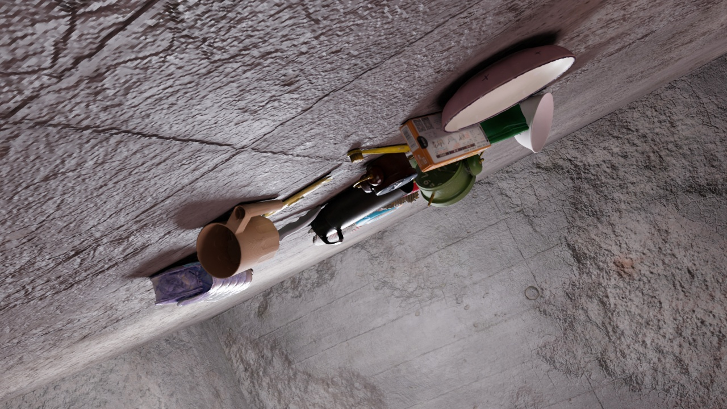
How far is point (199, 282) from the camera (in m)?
0.983
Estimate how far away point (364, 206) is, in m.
1.028
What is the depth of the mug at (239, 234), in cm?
79.7
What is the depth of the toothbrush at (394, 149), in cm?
82.2
